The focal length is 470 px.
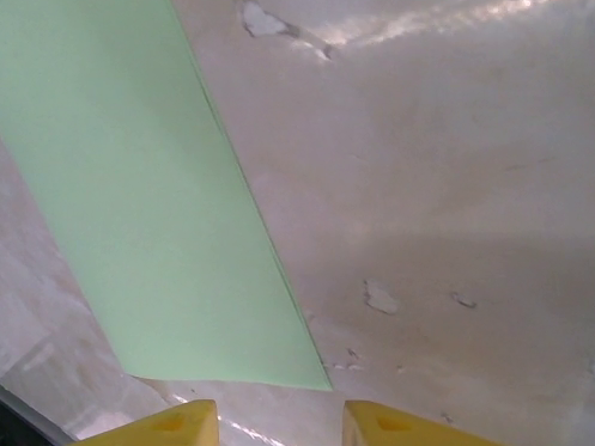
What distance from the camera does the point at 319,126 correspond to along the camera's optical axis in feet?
0.27

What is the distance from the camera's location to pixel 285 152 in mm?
90

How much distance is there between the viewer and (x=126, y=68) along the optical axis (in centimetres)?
10.8

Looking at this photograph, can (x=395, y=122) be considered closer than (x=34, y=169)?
Yes

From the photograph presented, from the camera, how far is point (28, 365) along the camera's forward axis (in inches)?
10.41

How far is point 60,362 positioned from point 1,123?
0.413 feet

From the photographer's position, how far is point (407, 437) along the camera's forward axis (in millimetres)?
73

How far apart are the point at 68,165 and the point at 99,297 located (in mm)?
51

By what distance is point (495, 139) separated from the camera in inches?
2.66

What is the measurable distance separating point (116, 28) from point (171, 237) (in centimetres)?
5.1

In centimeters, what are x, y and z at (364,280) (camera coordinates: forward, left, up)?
(9.1, -1.3, -1.1)

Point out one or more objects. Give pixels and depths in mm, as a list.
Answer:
- green paper [123,193]: 129 mm

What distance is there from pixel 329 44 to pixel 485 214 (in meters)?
0.04

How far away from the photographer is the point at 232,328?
12.4 cm

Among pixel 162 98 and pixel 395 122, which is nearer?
pixel 395 122

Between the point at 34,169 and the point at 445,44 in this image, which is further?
the point at 34,169

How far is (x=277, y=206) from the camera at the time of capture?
0.318 ft

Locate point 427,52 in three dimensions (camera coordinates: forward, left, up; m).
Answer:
(0.068, -0.018, 0.024)
